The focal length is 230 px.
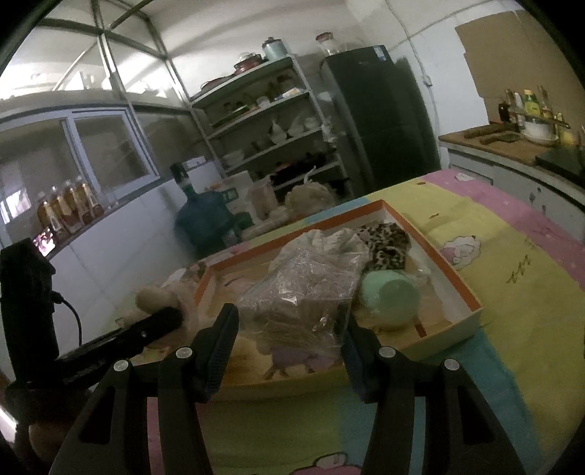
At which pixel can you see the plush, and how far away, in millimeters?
[161, 299], 153 millimeters

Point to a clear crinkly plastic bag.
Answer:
(307, 292)

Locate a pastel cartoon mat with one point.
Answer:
[512,277]

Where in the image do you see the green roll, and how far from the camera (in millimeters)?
(389, 297), 155 millimeters

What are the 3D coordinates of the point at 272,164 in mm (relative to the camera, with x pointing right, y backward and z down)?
(-135, -1992, -795)

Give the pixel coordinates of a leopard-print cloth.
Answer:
(387, 241)

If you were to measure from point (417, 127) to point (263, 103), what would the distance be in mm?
1379

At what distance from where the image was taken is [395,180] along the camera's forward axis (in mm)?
1684

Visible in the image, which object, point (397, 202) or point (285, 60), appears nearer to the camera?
point (397, 202)

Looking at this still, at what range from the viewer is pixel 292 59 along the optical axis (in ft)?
4.44

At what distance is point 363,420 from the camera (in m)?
0.11

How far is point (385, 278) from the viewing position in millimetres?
163

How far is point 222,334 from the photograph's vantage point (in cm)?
8.8

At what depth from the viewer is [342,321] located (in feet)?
0.29

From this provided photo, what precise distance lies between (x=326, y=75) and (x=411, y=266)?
1903 mm

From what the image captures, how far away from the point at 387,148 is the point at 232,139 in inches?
54.89

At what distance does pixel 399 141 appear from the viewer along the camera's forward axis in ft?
4.99

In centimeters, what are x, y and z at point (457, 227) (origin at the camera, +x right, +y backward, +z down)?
(21.0, -22.0, -2.7)

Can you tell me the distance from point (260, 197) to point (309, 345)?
139.4 cm

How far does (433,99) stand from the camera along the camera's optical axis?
121.5 cm

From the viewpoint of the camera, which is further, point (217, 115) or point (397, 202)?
point (217, 115)

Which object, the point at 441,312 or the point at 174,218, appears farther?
the point at 174,218
